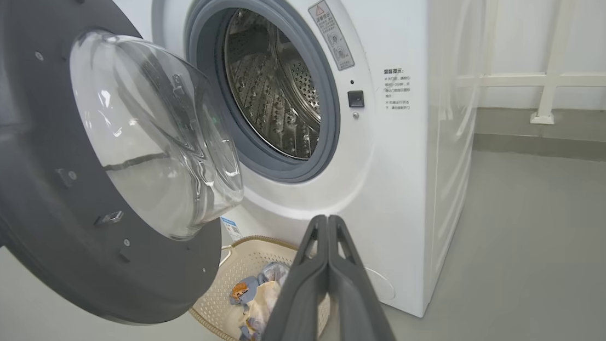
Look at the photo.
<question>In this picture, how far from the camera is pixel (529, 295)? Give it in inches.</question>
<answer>Approx. 19.7 inches.</answer>
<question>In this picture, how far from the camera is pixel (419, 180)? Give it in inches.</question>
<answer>Approx. 13.1 inches.</answer>
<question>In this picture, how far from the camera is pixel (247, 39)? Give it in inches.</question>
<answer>Approx. 23.5 inches.</answer>
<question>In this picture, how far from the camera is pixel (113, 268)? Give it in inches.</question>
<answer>Approx. 9.0 inches.</answer>
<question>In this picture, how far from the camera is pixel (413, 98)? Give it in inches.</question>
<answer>Approx. 11.3 inches.</answer>
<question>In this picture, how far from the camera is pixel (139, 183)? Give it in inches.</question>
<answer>Approx. 10.6 inches.</answer>
